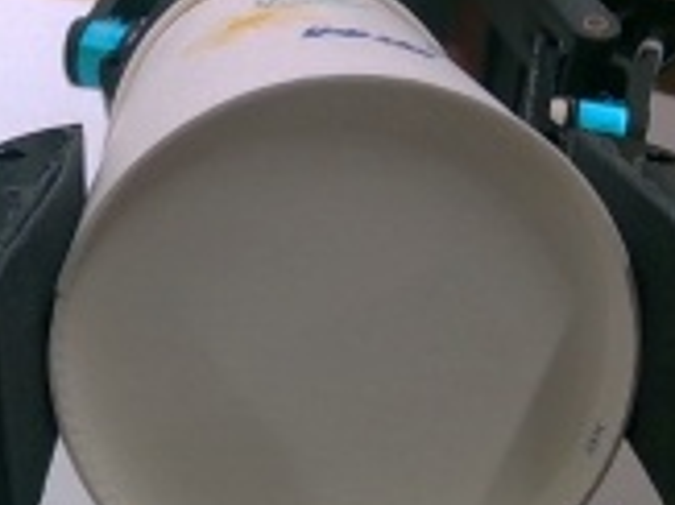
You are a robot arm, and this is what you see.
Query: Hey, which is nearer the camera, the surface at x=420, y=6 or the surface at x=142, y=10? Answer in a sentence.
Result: For the surface at x=420, y=6 versus the surface at x=142, y=10, closer to the camera is the surface at x=142, y=10.
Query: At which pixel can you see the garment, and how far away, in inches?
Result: No garment in view, so I can't say.
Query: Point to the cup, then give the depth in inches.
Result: x=341, y=358, 3 in
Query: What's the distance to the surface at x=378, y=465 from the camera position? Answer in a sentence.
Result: The surface at x=378, y=465 has a depth from the camera of 3 in.
